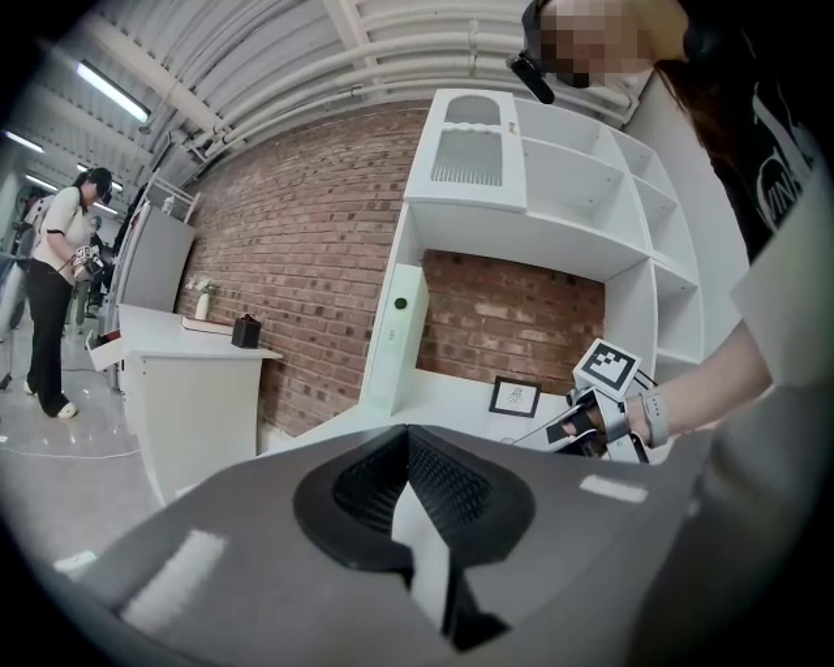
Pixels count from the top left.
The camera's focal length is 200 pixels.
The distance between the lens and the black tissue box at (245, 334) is 68cm.
